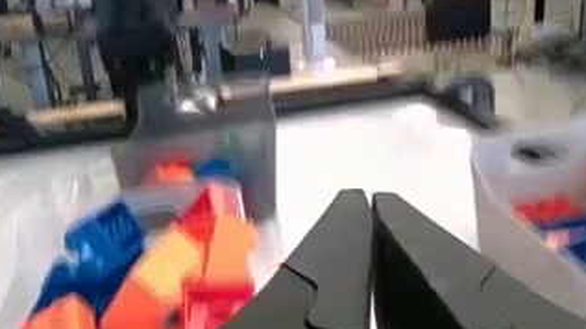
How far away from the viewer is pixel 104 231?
1.126 ft

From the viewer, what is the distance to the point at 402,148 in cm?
63.0

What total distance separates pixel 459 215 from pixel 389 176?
0.10 metres

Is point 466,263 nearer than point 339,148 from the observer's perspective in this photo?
Yes

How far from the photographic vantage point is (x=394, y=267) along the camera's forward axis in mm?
84

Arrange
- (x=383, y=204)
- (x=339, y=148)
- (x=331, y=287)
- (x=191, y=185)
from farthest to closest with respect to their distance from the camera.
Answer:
(x=339, y=148) → (x=191, y=185) → (x=383, y=204) → (x=331, y=287)

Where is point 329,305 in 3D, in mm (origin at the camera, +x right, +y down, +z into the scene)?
(4, 15, 66)

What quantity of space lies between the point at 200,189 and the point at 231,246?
0.374 feet

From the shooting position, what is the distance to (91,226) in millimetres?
334

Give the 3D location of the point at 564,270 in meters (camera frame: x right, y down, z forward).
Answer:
(0.150, 0.058, 0.332)

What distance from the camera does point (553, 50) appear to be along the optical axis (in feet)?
12.54

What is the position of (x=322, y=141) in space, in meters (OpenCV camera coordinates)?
(0.033, -0.026, 0.666)

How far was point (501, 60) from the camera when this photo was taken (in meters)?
3.79

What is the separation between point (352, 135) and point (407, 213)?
0.58 m

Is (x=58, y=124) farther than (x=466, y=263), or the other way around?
(x=58, y=124)

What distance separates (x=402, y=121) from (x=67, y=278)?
0.46 metres

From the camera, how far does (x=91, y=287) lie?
0.34m

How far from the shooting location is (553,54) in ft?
12.50

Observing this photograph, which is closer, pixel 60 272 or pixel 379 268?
pixel 379 268

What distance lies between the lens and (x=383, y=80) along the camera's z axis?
0.83m

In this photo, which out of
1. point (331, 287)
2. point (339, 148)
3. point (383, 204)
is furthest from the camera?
point (339, 148)

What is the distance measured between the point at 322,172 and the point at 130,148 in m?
0.19

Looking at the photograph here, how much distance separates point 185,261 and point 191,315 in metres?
0.03
